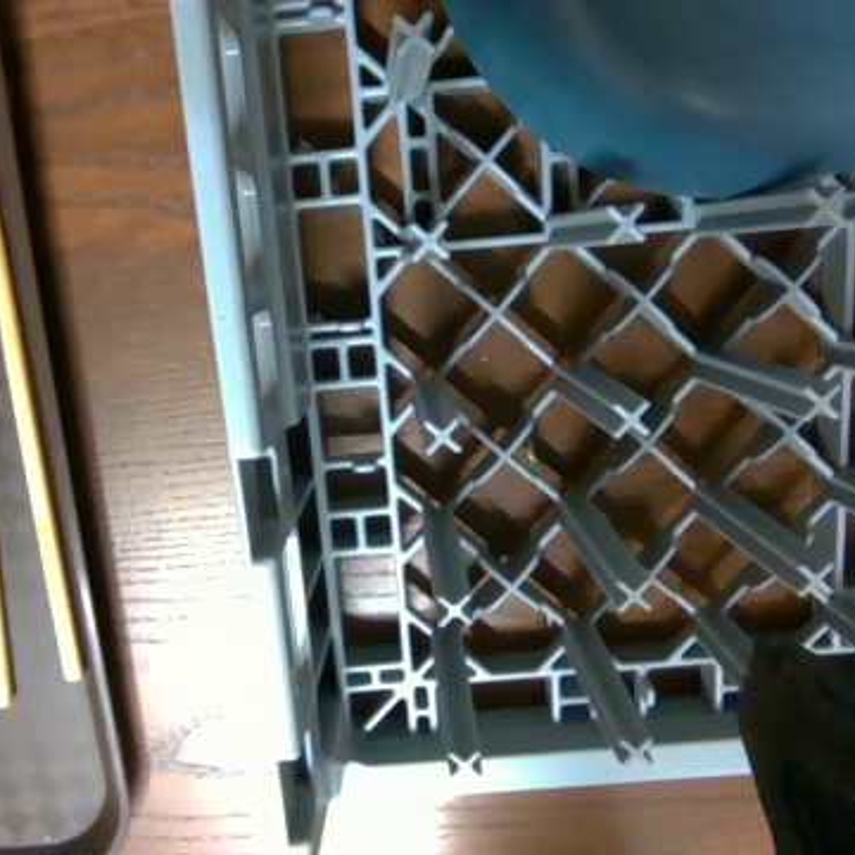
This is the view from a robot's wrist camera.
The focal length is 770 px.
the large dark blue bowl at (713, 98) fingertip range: 183 millimetres
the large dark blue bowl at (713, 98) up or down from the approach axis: up
